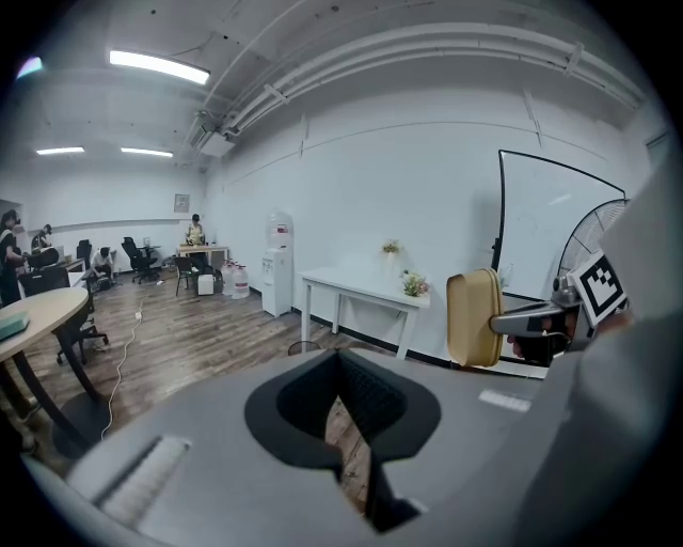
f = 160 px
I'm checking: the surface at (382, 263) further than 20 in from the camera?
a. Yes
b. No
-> a. Yes
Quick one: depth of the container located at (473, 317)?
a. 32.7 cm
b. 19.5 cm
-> b. 19.5 cm
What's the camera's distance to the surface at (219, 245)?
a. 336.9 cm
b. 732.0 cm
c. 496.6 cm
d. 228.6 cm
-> a. 336.9 cm
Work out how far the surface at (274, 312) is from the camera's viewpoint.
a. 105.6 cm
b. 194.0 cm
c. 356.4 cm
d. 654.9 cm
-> b. 194.0 cm
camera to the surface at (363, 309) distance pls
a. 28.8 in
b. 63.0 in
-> b. 63.0 in
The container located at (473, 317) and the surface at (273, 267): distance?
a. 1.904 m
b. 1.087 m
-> a. 1.904 m
